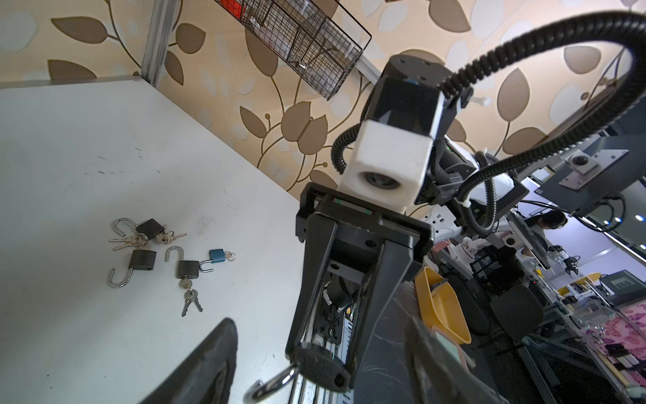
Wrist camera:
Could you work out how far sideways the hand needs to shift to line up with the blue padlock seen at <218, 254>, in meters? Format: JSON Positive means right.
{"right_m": -0.202}
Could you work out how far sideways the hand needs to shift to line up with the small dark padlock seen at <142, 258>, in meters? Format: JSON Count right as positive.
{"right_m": -0.287}
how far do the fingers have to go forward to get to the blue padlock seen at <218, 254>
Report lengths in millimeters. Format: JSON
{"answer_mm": 297}
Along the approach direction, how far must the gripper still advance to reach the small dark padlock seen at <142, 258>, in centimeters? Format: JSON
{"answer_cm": 22.8}
